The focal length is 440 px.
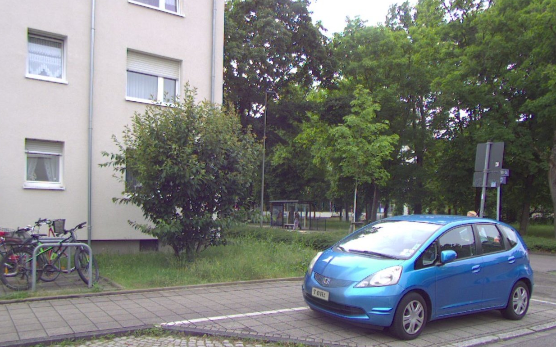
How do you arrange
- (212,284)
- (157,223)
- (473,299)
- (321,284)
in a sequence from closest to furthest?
(321,284), (473,299), (212,284), (157,223)

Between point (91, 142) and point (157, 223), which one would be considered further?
point (91, 142)

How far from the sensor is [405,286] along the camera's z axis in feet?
18.5

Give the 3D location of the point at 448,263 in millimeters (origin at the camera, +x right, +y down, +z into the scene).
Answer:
(2262, 1170, 6164)

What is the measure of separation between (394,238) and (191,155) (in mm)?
4769

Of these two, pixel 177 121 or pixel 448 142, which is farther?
pixel 448 142

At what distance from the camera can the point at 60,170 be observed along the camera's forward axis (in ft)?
37.3

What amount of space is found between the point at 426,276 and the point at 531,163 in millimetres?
24704

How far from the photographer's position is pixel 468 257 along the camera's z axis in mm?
6496

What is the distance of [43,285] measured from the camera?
23.2 feet

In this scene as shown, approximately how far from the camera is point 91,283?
6977 millimetres

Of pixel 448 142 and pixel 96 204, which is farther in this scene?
pixel 448 142

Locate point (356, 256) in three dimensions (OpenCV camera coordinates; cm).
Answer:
(103, 107, 602)

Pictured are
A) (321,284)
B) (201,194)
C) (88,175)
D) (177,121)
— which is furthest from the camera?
(88,175)

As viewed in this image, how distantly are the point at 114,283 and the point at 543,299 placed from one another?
7.68m

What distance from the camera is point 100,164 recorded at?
11.9 m

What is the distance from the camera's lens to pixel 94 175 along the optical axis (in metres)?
11.9

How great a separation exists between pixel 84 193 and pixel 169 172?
3692mm

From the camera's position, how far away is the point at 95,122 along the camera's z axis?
39.4ft

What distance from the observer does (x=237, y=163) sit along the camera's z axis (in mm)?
10597

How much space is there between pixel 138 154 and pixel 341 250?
19.7ft

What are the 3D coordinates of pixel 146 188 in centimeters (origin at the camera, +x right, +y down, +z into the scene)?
(-286, 30, 940)

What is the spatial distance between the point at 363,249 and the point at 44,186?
8.68 metres
